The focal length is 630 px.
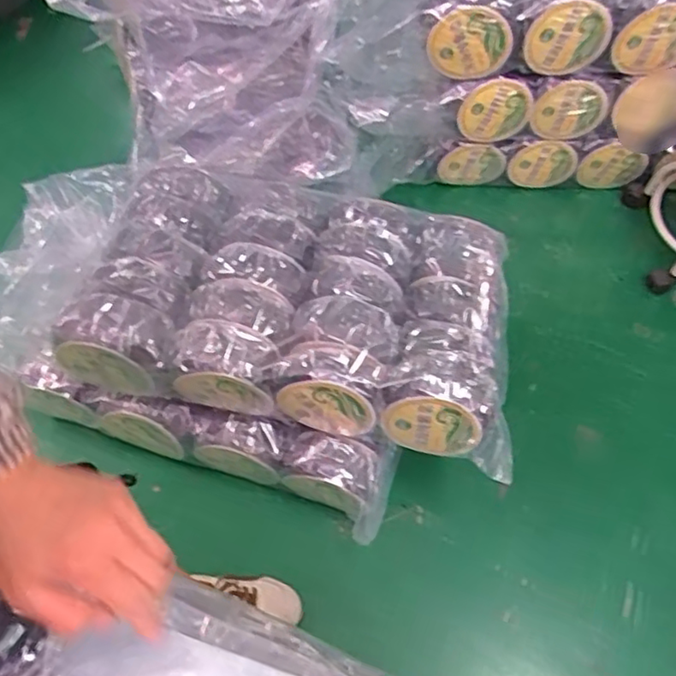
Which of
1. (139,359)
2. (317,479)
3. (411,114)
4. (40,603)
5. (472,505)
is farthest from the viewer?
(411,114)

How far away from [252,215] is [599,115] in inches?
30.14

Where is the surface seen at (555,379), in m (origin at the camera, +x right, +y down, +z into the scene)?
(0.442, 0.084, 1.266)

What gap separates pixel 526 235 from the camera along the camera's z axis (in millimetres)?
1446

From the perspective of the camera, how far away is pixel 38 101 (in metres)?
1.888

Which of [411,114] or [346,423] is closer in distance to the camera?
[346,423]

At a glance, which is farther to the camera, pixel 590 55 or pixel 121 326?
pixel 590 55

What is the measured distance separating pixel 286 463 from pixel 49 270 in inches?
22.27

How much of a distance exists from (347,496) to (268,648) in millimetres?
566

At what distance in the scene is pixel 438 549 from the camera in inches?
44.80

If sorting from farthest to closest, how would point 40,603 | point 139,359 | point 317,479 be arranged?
1. point 317,479
2. point 139,359
3. point 40,603

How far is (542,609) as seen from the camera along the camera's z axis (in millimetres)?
1063

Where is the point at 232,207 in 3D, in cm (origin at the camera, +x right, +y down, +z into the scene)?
(-18.2, -22.5, 109.3)

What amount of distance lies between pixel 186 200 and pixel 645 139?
1008 mm

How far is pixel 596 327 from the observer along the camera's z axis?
1.322 m

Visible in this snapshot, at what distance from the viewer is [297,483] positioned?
1058 mm

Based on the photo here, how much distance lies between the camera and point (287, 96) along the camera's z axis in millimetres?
1255

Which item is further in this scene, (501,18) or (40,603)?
(501,18)

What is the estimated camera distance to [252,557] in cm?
116.3

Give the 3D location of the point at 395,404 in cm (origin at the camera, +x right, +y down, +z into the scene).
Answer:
(8.7, 10.0, 94.5)

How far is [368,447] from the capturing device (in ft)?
3.484

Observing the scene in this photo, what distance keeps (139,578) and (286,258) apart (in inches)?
27.62

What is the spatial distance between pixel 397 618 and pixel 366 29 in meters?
1.115
